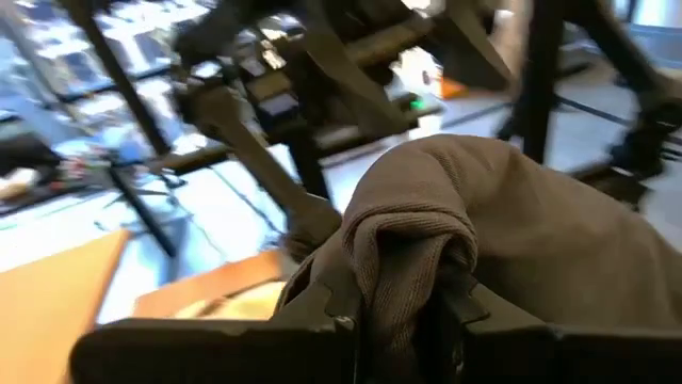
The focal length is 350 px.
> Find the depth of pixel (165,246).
216.5cm
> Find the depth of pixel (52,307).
68.7cm
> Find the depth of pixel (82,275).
75.3cm
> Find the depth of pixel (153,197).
276.5cm
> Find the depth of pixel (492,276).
12.0cm
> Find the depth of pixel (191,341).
3.5cm
